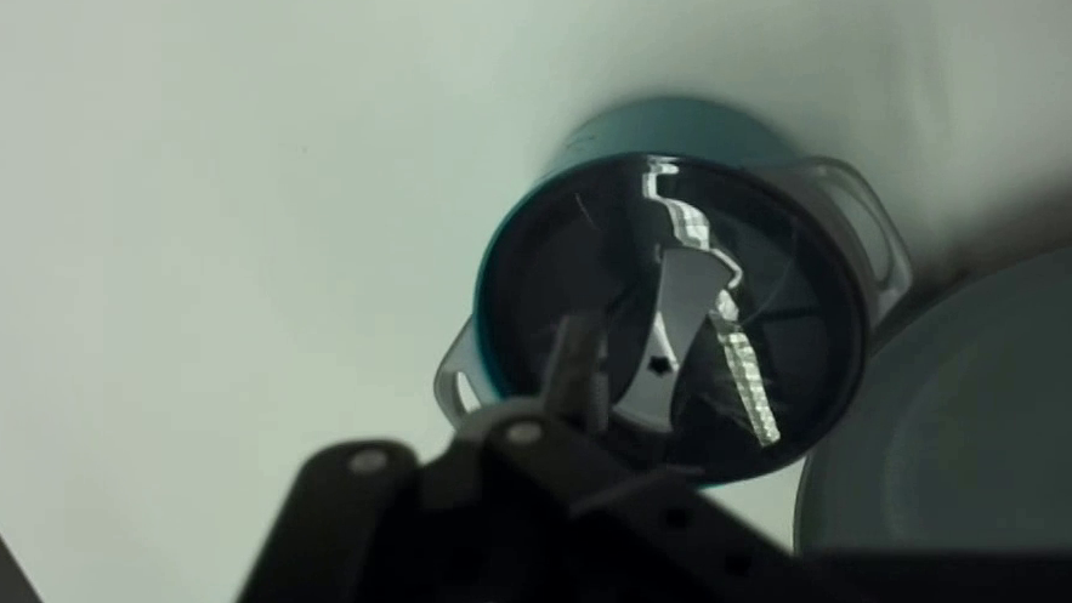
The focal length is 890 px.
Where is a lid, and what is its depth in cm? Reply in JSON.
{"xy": [658, 240], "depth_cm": 23.7}
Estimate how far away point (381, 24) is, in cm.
31.7
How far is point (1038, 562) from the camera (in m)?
0.095
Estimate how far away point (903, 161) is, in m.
0.323
